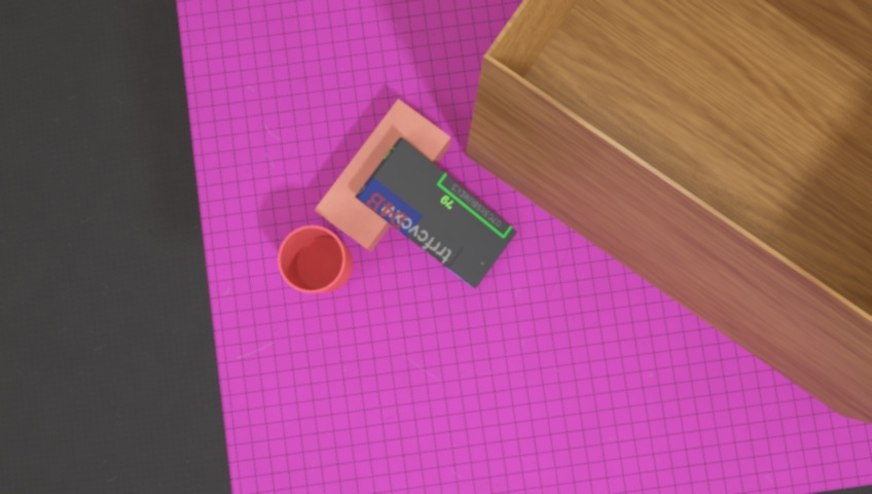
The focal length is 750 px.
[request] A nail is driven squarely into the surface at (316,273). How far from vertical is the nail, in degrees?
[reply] 0°
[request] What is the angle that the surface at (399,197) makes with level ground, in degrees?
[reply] 21°
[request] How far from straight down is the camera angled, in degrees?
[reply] 5°
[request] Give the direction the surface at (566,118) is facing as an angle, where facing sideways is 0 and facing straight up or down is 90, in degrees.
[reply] 1°
